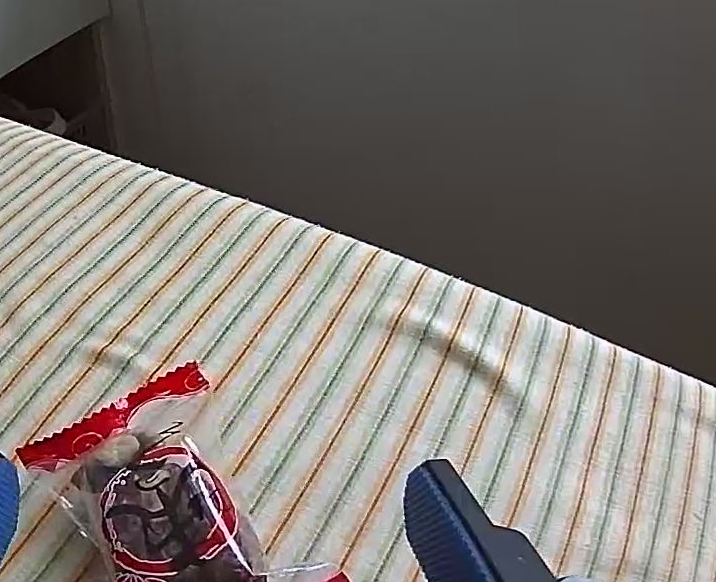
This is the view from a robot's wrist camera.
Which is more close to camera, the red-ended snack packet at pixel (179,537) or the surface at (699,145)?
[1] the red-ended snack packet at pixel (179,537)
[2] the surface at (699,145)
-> [1]
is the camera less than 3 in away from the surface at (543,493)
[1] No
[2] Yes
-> [1]
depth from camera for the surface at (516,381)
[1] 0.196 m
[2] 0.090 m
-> [1]
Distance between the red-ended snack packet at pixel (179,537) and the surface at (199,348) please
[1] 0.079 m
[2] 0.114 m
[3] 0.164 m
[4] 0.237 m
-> [1]
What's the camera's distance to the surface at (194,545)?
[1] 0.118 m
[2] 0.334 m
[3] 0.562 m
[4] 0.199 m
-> [1]
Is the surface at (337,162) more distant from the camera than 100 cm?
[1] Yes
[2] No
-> [2]
